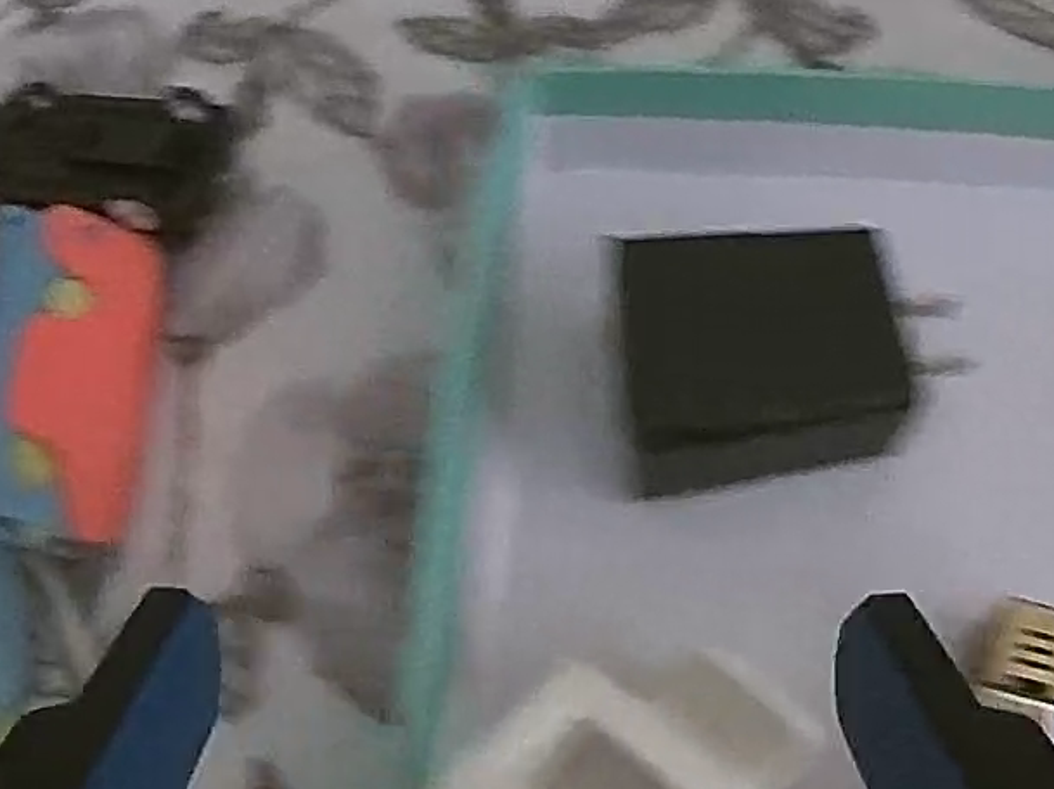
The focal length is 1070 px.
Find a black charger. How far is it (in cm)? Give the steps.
Location: (760, 357)
Opposite edges: (759, 232), (778, 477)
Apparent size = √((778 − 759)² + (477 − 232)²) = 246 px
Physical size ≈ 4.4 cm
Depth = focal length × physical size ÷ apparent size = 1070 × 4.4 ÷ 246 = 19.1 cm
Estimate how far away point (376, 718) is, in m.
0.185
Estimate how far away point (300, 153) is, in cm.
25.0
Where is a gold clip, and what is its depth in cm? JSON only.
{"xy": [1032, 642], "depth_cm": 15.3}
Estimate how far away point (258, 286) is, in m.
0.233
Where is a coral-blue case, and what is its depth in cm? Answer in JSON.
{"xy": [59, 400], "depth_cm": 20.0}
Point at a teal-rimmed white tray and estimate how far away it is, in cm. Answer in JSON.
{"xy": [1020, 109], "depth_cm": 20.3}
